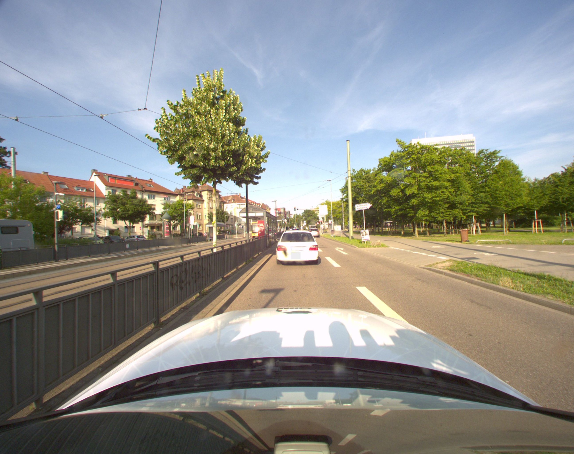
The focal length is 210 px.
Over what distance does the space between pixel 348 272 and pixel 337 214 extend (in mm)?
70454

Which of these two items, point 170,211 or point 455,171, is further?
point 170,211

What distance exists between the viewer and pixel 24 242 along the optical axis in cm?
1226

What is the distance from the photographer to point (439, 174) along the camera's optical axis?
19104 mm

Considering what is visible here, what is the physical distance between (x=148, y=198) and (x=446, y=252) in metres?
66.8

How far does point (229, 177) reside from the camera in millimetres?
7195

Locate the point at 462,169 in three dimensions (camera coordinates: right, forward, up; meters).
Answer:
(15.19, 19.08, 4.88)

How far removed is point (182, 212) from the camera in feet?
180

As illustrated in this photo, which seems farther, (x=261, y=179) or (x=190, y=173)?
(x=261, y=179)

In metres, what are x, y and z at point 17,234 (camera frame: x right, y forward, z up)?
(-15.24, 11.97, -0.51)

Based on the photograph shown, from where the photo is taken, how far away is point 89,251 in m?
14.4

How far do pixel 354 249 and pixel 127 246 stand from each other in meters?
18.3

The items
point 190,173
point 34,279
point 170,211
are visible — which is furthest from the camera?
point 170,211

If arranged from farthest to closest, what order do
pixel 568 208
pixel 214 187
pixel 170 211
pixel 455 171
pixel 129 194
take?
pixel 170 211 → pixel 129 194 → pixel 568 208 → pixel 455 171 → pixel 214 187

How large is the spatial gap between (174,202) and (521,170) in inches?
2785

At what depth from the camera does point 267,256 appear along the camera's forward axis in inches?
447

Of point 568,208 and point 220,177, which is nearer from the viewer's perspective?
point 220,177

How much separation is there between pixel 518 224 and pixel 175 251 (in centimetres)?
6101

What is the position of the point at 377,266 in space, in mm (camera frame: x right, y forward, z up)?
(3354, 8365, -1580)

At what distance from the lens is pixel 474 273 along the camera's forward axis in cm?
640

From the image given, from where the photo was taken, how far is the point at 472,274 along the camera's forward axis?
6387 millimetres

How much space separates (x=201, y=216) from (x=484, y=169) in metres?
72.2

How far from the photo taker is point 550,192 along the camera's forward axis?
936 inches
